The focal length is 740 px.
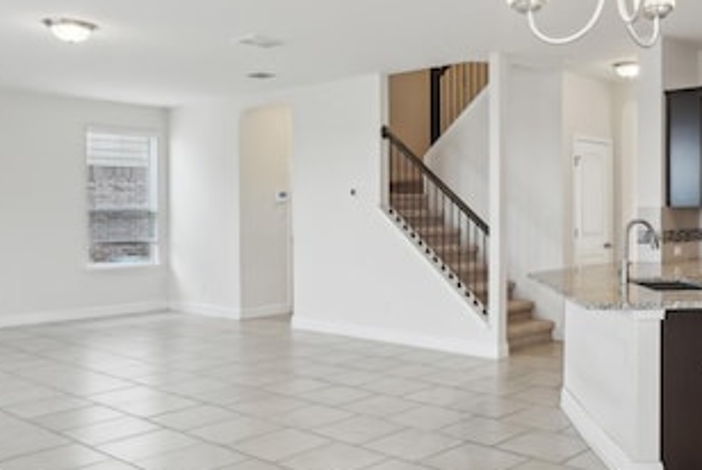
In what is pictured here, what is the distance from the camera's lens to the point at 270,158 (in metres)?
10.0

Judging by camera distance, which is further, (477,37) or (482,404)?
(477,37)

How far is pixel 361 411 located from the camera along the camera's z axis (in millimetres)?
5025

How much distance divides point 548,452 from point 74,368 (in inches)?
178

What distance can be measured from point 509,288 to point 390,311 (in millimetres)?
1325

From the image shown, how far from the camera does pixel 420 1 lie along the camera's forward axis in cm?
499

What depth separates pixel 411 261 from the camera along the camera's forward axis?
737 centimetres

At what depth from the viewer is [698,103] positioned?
5.49 meters

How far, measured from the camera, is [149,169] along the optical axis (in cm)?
1076

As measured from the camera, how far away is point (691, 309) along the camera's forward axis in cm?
328

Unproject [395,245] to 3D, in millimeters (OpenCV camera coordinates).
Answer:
(478, 100, 7531)

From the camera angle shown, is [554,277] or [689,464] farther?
[554,277]

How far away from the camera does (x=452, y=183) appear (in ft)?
27.6

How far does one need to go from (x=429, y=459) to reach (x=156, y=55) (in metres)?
4.78

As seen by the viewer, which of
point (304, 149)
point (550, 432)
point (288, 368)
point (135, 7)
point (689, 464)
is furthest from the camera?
point (304, 149)

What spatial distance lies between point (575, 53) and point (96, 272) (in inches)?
263

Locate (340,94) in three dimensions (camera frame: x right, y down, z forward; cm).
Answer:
(-7, -152, 813)

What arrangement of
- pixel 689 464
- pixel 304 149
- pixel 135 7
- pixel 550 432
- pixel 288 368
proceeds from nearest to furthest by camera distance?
pixel 689 464, pixel 550 432, pixel 135 7, pixel 288 368, pixel 304 149

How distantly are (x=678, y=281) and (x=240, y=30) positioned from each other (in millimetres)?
3870

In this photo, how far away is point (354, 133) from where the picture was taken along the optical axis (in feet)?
26.2

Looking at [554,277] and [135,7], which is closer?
[554,277]

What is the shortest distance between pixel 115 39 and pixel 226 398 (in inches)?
122

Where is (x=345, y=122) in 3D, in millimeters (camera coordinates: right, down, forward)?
(-24, -1220, 8101)
